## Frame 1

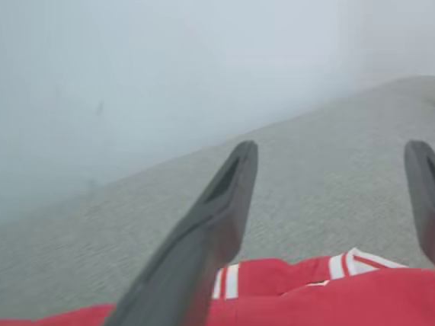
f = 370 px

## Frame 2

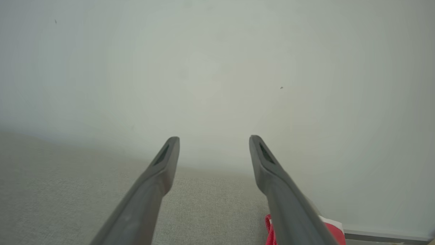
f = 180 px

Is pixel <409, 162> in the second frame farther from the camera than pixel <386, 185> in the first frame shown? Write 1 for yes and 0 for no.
1
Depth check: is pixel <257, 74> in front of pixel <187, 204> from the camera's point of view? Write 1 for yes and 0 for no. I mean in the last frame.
0
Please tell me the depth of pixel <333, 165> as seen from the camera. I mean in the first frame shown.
34.9 centimeters
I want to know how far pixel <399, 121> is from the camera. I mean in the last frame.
48.3 centimeters
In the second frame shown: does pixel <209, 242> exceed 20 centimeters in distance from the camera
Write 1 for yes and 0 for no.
1
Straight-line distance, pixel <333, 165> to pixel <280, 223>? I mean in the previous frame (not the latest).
9.8 centimeters
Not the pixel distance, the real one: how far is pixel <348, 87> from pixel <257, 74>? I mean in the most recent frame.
24.8 centimeters
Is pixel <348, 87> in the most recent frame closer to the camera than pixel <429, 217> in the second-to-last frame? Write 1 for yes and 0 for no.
0
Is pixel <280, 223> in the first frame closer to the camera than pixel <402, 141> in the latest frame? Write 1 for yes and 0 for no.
1
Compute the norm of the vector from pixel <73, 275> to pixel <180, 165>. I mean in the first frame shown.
13.7 centimeters
